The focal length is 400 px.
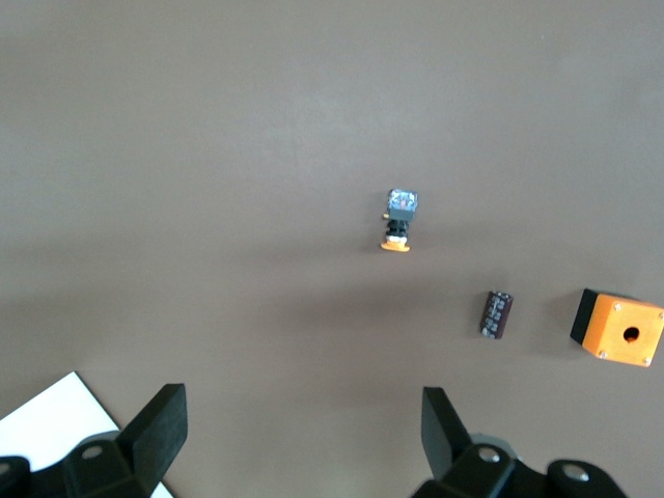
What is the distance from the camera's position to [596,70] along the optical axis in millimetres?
507

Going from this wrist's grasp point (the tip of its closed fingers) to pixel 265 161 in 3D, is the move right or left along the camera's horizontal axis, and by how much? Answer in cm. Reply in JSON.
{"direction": "left", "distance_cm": 8.3}

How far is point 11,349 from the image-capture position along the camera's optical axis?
61.1 cm

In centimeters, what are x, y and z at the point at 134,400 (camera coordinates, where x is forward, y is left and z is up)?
(62.0, 31.2, -23.4)

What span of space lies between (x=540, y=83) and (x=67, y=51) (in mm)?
619

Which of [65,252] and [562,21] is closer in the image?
[562,21]

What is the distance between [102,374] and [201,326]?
181mm

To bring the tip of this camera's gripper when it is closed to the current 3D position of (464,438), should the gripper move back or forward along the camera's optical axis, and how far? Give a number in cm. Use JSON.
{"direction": "back", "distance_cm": 5.0}

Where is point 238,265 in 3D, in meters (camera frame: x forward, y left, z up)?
(0.573, 0.138, -0.021)

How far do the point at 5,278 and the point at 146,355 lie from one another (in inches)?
9.26

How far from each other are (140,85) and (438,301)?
1.648 feet

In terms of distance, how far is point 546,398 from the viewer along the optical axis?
59.4 cm

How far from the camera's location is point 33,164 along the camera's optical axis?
1.826 ft

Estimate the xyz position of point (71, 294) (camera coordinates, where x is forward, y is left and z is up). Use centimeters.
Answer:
(59.1, 39.1, -6.5)

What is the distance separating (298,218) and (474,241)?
0.246 metres

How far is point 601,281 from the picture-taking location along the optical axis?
0.557 metres

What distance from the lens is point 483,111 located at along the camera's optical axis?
52.1 cm

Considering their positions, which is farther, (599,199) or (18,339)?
(18,339)

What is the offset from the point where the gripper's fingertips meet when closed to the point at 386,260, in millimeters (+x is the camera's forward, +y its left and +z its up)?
(400, -83, 45)

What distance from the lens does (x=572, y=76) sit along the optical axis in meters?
0.509

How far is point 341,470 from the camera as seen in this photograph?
2.063 ft

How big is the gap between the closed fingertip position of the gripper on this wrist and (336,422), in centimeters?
49.4

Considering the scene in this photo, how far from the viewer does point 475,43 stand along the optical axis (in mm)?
506

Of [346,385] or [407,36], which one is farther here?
[346,385]

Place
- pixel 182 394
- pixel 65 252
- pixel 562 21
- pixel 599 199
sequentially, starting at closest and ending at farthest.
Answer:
1. pixel 182 394
2. pixel 562 21
3. pixel 599 199
4. pixel 65 252

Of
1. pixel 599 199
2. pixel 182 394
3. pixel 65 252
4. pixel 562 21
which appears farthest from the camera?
pixel 65 252

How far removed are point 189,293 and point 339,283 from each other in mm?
220
